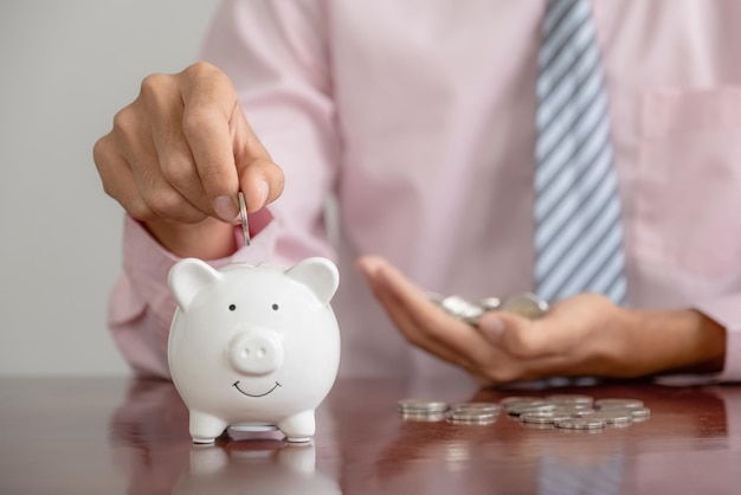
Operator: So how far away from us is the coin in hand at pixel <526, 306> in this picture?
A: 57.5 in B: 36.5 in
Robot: B
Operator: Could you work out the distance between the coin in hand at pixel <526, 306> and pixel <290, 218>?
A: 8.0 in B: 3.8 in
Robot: A
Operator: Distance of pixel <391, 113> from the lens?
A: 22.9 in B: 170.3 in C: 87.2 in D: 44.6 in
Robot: D
